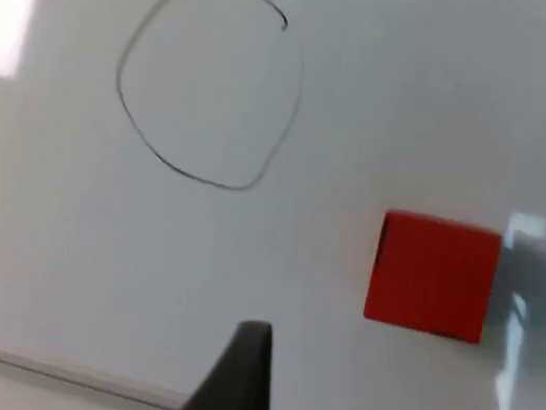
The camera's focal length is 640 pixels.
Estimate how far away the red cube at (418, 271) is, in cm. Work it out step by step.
True size ≈ 4.9 cm
Endpoints: (376, 262), (490, 288)
Apparent size = √((490 - 376)² + (288 - 262)²) = 117 px
Depth = focal length · true size / apparent size = 640 · 4.9 / 117 = 26.8 cm
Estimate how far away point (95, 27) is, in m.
0.383
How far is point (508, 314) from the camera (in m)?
0.317
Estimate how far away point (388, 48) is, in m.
0.342
